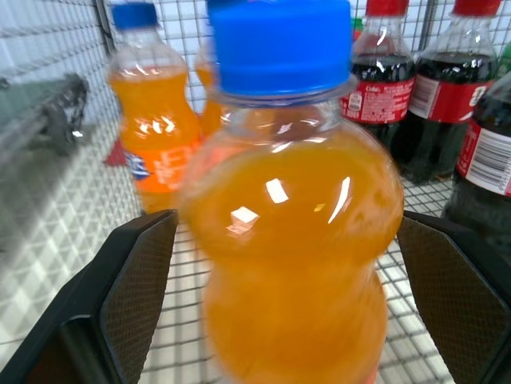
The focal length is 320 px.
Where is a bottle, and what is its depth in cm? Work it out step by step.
Position in the image: (160, 130)
Opposite edges: (122, 111), (184, 97)
Size in pixels = √((184 - 122)² + (111 - 97)²) = 64 px
Real size ≈ 4.7 cm
Depth = focal length × real size / size in pixels = 320 × 4.7 / 64 = 23.5 cm
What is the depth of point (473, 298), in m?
0.064
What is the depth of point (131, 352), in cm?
6.7
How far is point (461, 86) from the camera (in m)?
0.250
